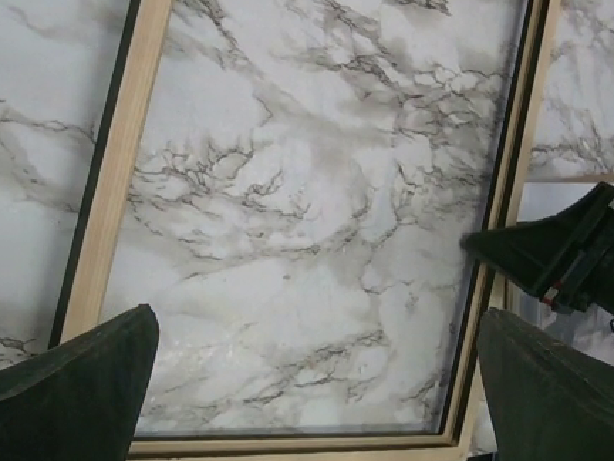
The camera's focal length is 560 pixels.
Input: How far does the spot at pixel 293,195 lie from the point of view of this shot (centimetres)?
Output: ~37.0 centimetres
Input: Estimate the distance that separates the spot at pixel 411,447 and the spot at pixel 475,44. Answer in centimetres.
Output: ~34.1 centimetres
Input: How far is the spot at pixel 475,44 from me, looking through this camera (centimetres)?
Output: ~46.9 centimetres
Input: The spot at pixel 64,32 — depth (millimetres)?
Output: ~282 millimetres
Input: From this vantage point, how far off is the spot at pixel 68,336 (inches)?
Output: ~11.0 inches
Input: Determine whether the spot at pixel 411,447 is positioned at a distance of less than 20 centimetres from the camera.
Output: No
